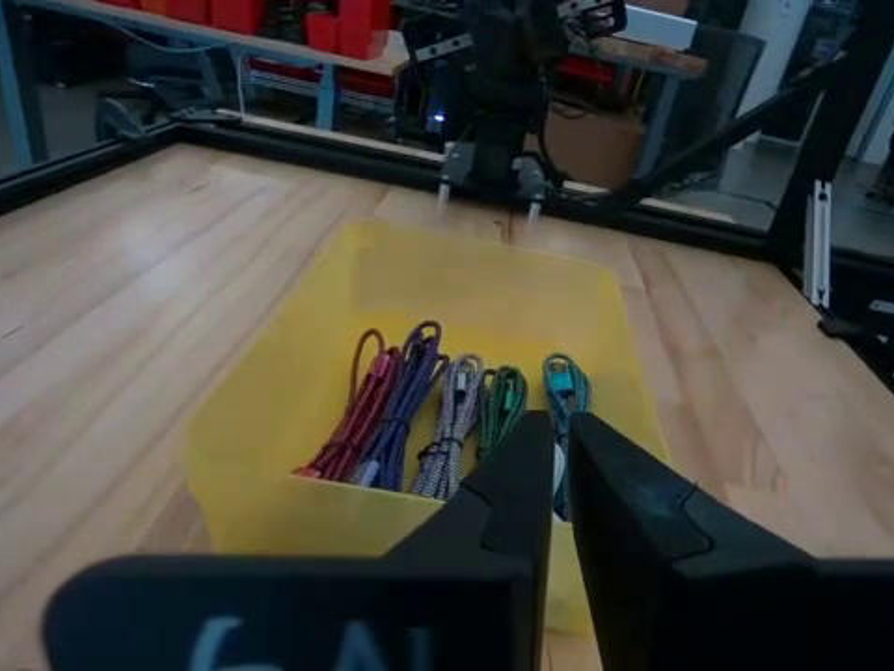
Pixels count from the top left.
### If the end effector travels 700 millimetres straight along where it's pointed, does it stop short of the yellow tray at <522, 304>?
no

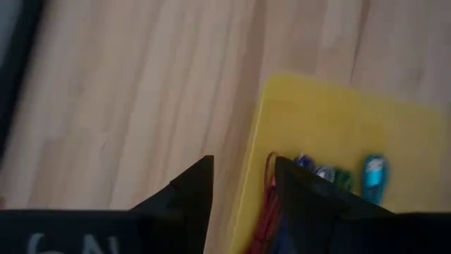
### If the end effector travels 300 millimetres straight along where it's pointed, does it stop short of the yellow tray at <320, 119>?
no

